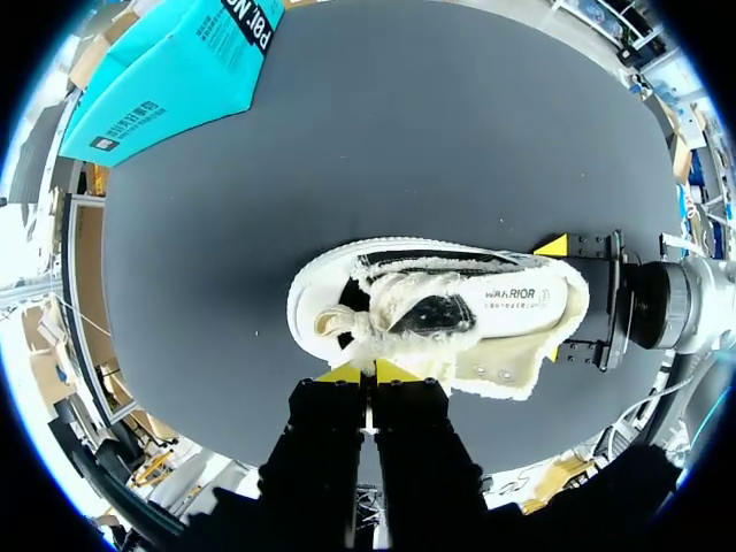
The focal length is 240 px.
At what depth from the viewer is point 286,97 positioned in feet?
0.655

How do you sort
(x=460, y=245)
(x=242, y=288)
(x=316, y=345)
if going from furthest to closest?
(x=242, y=288), (x=460, y=245), (x=316, y=345)

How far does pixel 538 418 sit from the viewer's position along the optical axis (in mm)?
214

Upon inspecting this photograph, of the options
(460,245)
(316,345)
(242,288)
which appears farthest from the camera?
(242,288)

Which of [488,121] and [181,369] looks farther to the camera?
[181,369]

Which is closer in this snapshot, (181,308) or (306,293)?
(306,293)

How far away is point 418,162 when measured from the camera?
0.199 meters

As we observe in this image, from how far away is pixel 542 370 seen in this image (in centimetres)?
20.8

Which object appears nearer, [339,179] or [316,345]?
[316,345]

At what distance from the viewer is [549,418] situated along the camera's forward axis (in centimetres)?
21.3

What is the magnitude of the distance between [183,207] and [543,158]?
1.326ft

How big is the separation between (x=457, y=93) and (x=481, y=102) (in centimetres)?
2.7

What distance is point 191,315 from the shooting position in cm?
22.4

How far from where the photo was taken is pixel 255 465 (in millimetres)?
242

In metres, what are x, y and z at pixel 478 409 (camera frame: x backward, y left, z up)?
(-0.216, -0.119, -0.153)

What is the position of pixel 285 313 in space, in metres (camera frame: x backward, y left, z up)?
(-0.216, 0.079, -0.040)

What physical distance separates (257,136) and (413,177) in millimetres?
166

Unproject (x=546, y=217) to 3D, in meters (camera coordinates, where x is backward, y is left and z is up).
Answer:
(-0.195, -0.178, 0.053)

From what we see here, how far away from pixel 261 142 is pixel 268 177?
0.143 ft

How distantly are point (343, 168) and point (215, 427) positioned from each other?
1.221ft

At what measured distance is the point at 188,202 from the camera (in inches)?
8.44

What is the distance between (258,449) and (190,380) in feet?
0.428

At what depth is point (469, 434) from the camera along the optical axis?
0.219 metres
